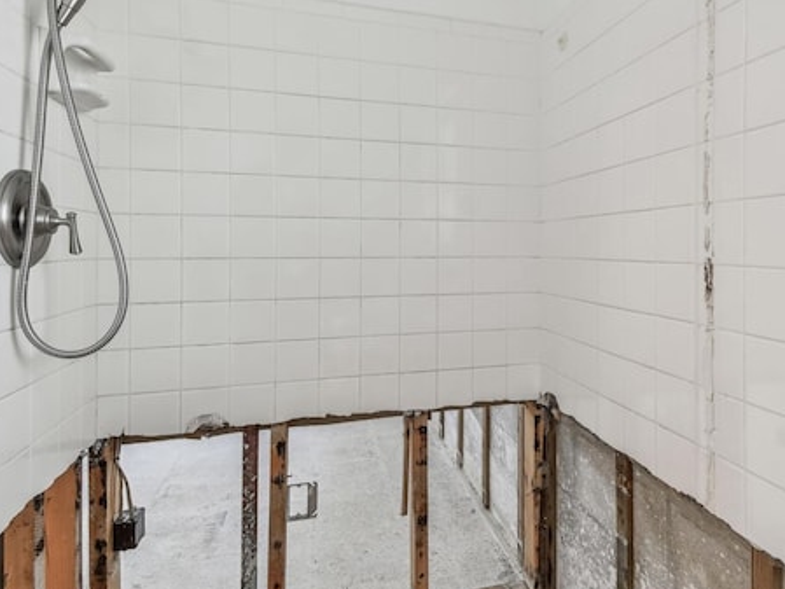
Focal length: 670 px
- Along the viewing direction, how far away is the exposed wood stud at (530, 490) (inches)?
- 66.1 inches.
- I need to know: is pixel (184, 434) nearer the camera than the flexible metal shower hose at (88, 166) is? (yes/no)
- no
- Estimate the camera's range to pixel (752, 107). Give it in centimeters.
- About 99.4 centimeters.
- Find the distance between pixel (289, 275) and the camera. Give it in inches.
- It's about 58.4 inches away.
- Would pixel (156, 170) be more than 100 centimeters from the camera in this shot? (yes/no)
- yes
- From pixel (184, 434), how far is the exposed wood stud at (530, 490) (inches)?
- About 32.8 inches.
